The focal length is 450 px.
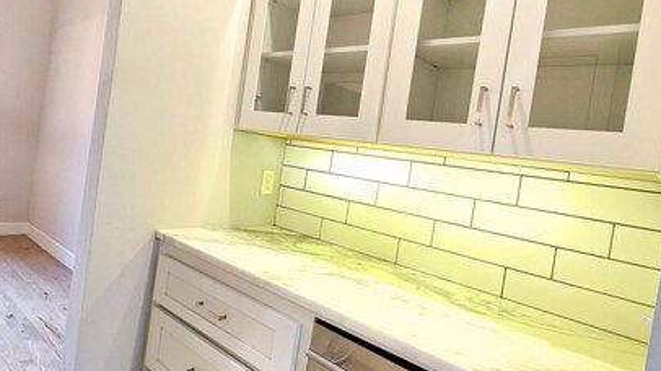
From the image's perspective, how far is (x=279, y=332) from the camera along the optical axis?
1.17m

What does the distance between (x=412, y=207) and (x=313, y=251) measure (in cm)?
39

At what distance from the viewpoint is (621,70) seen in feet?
3.23

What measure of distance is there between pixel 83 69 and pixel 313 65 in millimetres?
3220

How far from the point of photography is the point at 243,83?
1778 mm

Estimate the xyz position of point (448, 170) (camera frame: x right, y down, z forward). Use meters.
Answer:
(0.39, -0.05, 1.50)

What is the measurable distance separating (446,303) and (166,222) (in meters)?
1.03

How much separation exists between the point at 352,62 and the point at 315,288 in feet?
2.39

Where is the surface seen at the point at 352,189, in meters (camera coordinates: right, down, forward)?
(0.08, 0.01, 1.76)

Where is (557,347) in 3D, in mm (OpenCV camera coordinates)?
(504, 360, 1027)

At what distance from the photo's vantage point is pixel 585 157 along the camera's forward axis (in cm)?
100

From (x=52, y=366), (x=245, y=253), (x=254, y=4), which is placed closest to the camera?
(x=245, y=253)

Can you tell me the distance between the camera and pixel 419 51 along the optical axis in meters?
1.28

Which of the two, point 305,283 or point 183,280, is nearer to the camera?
point 305,283

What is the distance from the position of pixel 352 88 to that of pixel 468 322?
30.3 inches

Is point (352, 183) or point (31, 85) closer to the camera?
point (352, 183)

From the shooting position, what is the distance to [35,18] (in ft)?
14.3

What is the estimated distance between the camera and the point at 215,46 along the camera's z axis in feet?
5.52

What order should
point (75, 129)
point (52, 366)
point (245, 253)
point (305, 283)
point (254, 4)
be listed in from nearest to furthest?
point (305, 283), point (245, 253), point (254, 4), point (52, 366), point (75, 129)

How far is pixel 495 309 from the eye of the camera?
1.24 metres

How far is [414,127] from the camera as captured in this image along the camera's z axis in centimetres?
126

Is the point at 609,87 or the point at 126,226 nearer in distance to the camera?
the point at 609,87

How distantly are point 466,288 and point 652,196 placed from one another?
1.82 ft
